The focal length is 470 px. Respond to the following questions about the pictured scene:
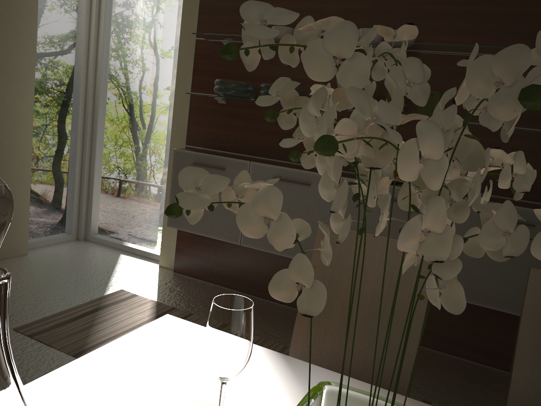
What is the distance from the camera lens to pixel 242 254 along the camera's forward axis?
3549mm

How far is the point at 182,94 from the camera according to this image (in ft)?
12.1

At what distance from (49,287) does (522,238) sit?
3421 millimetres

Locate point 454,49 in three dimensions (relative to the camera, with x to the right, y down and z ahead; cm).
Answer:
(104, -87, 266)

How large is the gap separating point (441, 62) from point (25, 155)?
309 centimetres

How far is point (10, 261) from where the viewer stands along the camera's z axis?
3.62 meters

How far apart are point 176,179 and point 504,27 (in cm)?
226

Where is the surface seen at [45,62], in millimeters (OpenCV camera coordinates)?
(-1812, -1135, 3777)

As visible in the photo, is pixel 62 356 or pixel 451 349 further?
pixel 451 349

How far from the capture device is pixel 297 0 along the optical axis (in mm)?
3170

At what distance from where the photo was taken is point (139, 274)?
370 centimetres

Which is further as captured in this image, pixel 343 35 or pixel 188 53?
pixel 188 53

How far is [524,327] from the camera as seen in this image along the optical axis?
1.19 meters

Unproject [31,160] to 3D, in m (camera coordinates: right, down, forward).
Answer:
(-1.95, -0.35, 3.83)

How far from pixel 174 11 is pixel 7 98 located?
143 centimetres

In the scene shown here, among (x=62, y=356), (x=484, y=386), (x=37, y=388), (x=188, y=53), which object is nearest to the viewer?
(x=37, y=388)

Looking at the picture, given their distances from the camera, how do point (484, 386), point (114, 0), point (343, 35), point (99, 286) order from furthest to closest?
point (114, 0), point (99, 286), point (484, 386), point (343, 35)

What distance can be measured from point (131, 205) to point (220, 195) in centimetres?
134

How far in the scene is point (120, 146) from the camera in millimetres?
4157

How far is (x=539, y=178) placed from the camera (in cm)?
267

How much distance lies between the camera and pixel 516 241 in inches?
12.1

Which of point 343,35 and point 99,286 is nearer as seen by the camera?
point 343,35

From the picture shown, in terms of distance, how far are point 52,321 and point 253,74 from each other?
6.83ft
